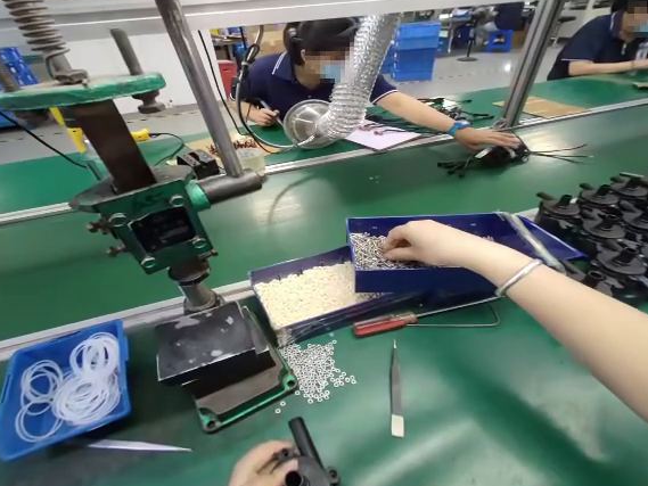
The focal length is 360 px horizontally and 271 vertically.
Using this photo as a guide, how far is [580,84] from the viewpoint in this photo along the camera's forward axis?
1555 millimetres

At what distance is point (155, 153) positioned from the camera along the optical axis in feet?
3.215

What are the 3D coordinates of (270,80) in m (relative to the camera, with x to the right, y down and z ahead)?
(-0.182, -0.741, 1.114)

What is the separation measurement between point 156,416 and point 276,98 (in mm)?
1133

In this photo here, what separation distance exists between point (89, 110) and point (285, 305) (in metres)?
0.427

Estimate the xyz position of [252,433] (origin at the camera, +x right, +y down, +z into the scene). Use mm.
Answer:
(-78, 260, 429)

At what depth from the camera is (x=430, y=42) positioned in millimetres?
3748

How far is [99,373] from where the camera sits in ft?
1.484

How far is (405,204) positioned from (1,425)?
803 millimetres

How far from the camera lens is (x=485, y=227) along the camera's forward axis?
1.794ft

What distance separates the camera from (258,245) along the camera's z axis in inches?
41.91

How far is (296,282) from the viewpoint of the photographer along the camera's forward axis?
56.2 cm

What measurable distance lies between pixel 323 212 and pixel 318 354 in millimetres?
535

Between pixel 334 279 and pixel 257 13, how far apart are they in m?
0.446

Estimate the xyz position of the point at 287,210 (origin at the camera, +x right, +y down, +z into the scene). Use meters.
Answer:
(-0.102, -0.119, 0.977)

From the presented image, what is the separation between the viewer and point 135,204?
0.711 ft

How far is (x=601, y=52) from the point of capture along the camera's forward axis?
156.5 centimetres

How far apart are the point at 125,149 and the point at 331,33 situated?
3.102ft
